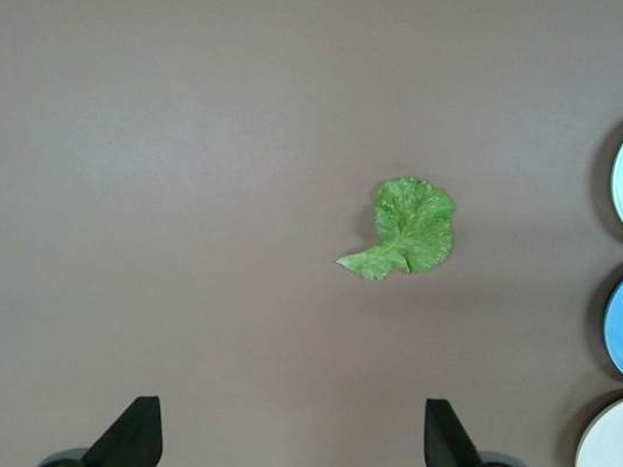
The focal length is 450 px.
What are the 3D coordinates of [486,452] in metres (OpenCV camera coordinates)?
(0.260, 0.326, 0.640)

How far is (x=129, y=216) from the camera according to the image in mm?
614

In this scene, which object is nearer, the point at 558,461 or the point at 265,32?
the point at 265,32

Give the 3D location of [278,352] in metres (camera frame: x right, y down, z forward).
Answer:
(-0.046, 0.169, 0.629)

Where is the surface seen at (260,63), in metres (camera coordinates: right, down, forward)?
(-0.066, -0.219, 0.590)

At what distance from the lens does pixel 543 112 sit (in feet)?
1.933

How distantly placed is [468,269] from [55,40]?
624 millimetres

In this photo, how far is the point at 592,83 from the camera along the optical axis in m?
0.584

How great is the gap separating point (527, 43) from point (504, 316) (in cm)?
36.6

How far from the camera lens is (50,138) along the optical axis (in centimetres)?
60.5

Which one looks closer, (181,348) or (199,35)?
(199,35)

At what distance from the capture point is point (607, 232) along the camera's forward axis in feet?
1.978

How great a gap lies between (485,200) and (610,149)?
180mm

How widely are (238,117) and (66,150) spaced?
9.26 inches

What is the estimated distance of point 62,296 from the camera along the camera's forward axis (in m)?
0.627

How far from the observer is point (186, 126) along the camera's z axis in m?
0.600

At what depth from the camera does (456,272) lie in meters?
0.614

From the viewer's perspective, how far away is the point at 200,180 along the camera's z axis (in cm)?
60.7

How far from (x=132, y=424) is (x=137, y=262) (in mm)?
526

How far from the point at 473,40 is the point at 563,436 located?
0.575 m

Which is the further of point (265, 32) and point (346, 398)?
point (346, 398)
